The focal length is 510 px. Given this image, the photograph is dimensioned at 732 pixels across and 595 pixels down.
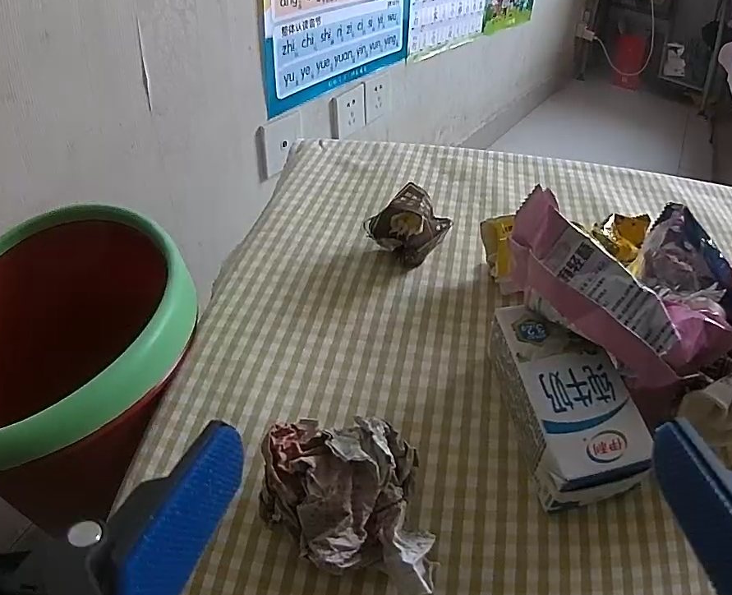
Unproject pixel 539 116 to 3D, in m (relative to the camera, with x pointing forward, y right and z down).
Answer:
(1.704, 0.624, -0.673)

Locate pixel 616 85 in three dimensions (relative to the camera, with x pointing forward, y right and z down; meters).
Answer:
(2.060, 1.173, -1.031)

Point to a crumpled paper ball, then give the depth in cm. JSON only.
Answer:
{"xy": [344, 491], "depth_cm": 19.7}

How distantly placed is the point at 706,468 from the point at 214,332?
287 millimetres

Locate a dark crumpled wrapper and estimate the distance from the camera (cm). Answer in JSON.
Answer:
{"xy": [404, 224], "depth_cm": 34.3}

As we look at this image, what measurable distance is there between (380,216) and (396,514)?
0.210m

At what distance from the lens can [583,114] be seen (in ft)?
5.715

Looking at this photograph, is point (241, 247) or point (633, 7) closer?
point (241, 247)

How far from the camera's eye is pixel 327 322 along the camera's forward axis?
32.1 centimetres

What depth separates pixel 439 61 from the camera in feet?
3.499

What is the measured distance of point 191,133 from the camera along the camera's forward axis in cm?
61.3

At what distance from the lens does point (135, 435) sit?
0.861 feet

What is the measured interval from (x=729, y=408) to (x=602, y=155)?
1.500 metres

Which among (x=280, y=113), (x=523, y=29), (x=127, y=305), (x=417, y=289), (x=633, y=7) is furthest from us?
(x=633, y=7)

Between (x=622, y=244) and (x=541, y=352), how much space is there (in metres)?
0.133

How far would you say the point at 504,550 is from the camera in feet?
0.673

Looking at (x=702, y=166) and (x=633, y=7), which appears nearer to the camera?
(x=702, y=166)

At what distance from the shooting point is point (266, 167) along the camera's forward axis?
0.757 metres

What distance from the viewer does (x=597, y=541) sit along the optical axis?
20.2 cm
